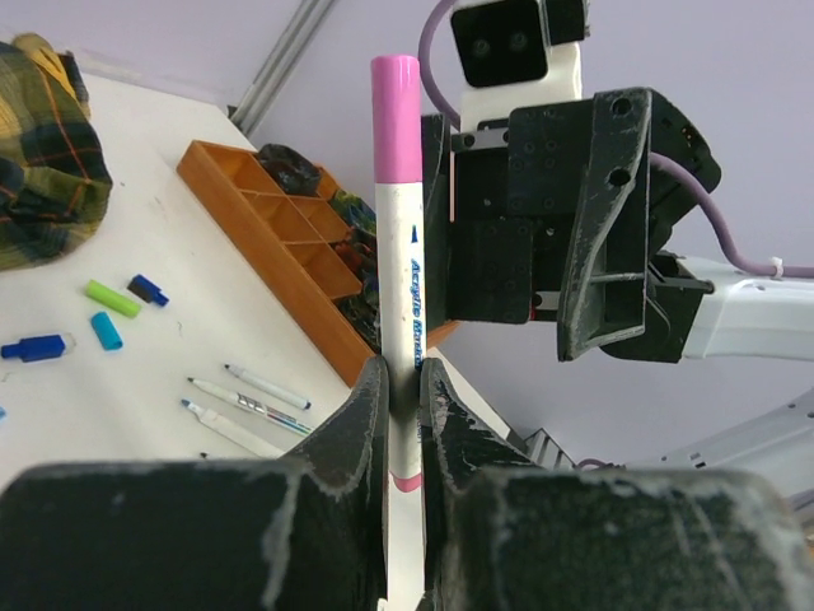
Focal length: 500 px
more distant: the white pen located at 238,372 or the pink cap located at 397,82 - The white pen
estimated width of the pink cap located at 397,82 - 11 millimetres
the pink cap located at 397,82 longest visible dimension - 29 millimetres
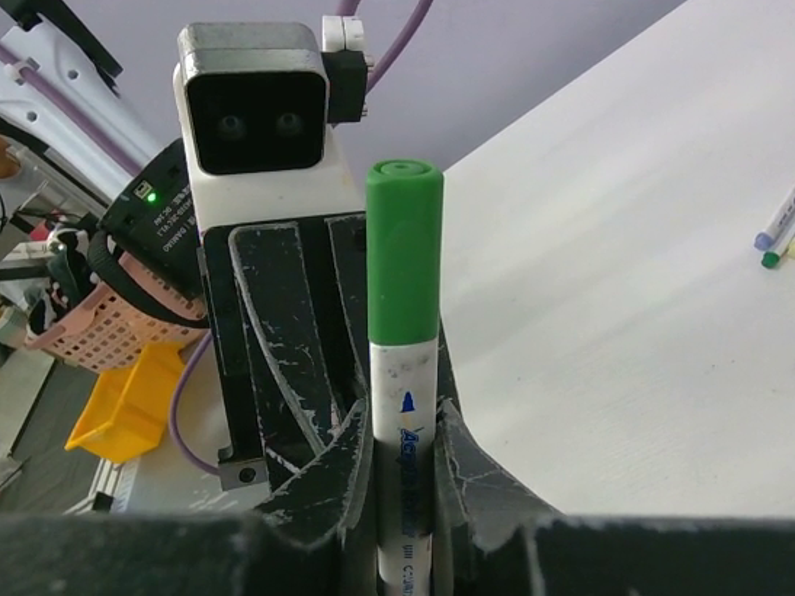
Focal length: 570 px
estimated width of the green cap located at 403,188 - 12 millimetres
